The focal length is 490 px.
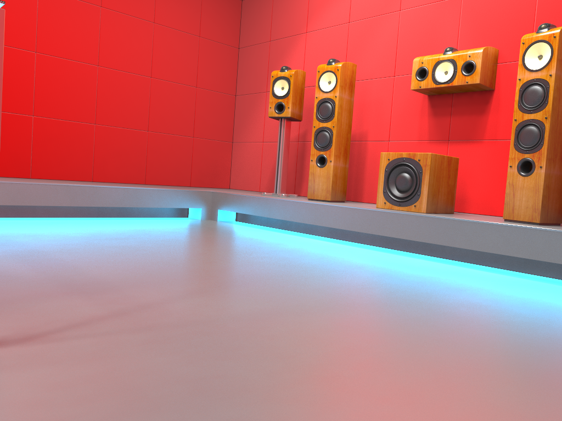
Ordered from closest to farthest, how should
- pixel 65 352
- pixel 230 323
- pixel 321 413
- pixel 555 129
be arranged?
pixel 321 413 → pixel 65 352 → pixel 230 323 → pixel 555 129

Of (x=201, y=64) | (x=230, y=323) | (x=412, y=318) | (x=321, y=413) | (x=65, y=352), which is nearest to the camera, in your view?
(x=321, y=413)

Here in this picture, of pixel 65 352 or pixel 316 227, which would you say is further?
pixel 316 227

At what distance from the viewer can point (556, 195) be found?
8.40 ft

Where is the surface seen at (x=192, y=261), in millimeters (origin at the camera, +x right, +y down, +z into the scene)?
(-389, 224, 2151)

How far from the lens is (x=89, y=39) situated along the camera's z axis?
4116 mm

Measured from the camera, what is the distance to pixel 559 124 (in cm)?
251

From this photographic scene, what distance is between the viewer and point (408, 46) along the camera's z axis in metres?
3.69

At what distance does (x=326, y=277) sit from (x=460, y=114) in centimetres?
198

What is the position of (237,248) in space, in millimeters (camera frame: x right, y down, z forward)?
(-237, 205, 2648)

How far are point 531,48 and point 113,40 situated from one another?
10.9ft

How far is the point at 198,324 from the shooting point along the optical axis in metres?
1.25

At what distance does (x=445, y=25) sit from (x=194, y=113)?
2.51 m

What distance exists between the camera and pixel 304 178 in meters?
4.46

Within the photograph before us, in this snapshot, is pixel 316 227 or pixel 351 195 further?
pixel 351 195

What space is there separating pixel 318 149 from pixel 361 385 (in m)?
2.77

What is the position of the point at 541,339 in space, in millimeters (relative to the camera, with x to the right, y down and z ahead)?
(717, 356, 1339)

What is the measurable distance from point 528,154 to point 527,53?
0.54m

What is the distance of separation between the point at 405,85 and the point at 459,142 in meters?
0.64

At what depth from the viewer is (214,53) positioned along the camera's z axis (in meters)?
4.99

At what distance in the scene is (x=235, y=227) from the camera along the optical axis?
3694mm

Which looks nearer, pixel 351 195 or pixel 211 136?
pixel 351 195

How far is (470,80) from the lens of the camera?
3.09m
